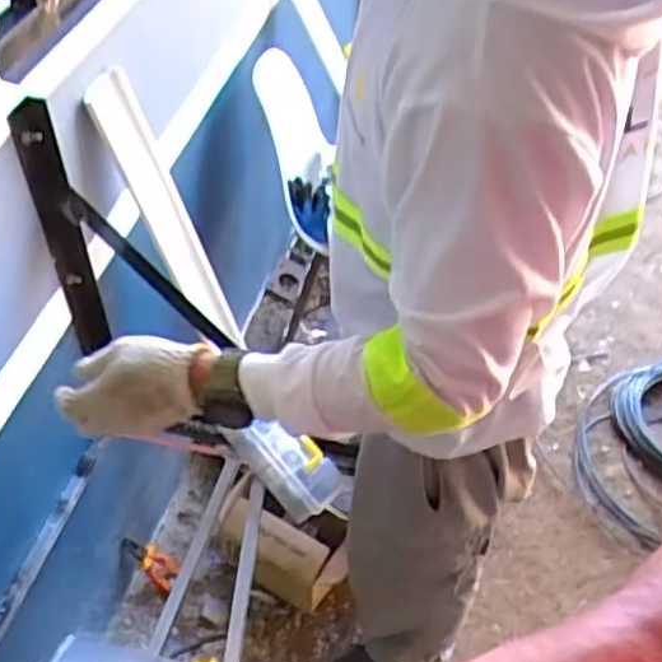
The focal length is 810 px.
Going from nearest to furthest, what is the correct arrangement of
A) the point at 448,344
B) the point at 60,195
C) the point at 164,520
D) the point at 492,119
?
the point at 492,119, the point at 448,344, the point at 60,195, the point at 164,520

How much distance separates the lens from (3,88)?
92.7 centimetres

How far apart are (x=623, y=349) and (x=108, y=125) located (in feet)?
5.274

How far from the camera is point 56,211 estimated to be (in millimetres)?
1128

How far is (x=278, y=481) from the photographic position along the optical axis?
1.262 meters

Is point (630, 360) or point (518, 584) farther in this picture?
point (630, 360)

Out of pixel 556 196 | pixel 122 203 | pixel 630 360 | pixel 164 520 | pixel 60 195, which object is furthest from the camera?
pixel 630 360

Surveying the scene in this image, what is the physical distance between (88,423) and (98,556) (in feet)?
2.911

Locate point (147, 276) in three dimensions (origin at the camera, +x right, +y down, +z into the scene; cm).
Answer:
(-27.9, -8.2, 121.7)

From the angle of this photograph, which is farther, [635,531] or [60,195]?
[635,531]

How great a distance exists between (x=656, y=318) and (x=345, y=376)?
1927 millimetres

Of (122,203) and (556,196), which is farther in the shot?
(122,203)

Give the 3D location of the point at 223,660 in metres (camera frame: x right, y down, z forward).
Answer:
(-0.218, 0.666, 1.617)

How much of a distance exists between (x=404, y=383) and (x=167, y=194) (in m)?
0.933

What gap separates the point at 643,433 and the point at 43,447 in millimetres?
1419

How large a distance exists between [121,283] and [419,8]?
85.1 centimetres

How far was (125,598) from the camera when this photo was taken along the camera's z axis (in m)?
1.622

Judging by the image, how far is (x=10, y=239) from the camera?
107.3cm

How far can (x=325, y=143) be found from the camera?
7.456 feet

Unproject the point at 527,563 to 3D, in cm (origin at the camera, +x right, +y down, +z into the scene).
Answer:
(42.4, 50.2, 174.3)

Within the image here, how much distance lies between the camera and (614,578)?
1.740 metres

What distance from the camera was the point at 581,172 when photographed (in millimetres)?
528

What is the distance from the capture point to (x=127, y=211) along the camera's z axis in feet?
4.246
